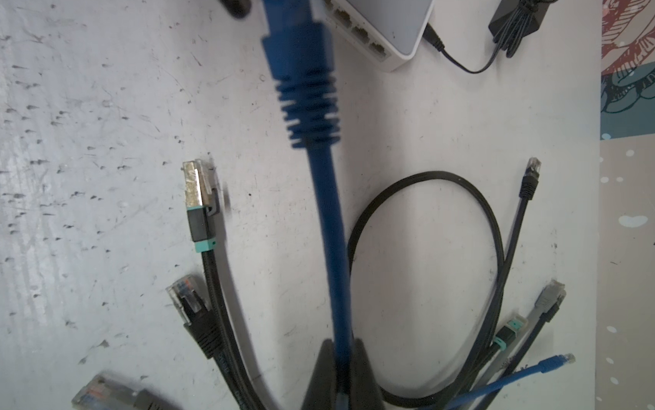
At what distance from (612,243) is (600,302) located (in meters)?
0.09

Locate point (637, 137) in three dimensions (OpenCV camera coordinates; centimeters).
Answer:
(43.3, -8.8, 33.4)

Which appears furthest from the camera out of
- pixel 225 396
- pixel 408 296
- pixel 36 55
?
pixel 408 296

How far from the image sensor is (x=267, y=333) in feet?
0.54

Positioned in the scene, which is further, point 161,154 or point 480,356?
point 480,356

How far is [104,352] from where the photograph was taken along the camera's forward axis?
5.28 inches

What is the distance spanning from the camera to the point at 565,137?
29.8cm

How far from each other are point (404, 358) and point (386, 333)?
32 millimetres

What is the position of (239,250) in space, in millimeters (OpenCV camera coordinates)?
(-51, 25, 157)

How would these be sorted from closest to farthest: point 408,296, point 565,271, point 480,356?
point 408,296 → point 480,356 → point 565,271

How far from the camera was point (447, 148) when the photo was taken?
8.65 inches

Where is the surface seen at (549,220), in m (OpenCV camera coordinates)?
(0.267, 0.017, 0.294)

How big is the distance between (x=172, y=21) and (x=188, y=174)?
74 millimetres

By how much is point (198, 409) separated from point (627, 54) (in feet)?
1.98

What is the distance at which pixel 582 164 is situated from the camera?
319 mm

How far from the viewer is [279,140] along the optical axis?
0.16 m

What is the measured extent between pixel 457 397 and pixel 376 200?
0.19 m

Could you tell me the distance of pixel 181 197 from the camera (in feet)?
0.47

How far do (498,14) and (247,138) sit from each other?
0.25 metres

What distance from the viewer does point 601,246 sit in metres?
0.38

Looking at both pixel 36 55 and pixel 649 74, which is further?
pixel 649 74

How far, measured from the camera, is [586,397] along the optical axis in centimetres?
36.0
